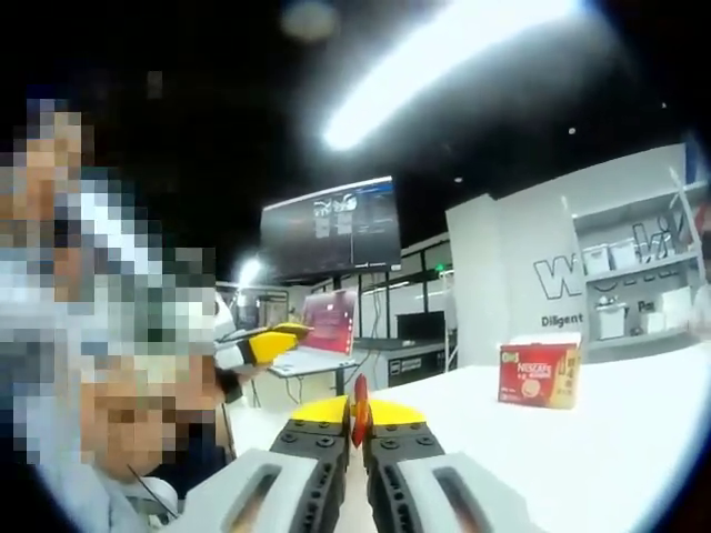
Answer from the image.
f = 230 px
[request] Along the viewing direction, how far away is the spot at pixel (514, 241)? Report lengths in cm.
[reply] 239.9 cm
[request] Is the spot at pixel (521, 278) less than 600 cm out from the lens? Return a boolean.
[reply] true
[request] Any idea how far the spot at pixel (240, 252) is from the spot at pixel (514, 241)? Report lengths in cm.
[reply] 475.8 cm
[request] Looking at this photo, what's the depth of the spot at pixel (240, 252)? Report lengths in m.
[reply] 4.366 m
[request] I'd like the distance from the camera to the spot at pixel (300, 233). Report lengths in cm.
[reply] 89.3 cm
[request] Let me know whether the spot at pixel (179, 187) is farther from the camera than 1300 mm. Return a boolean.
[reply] true
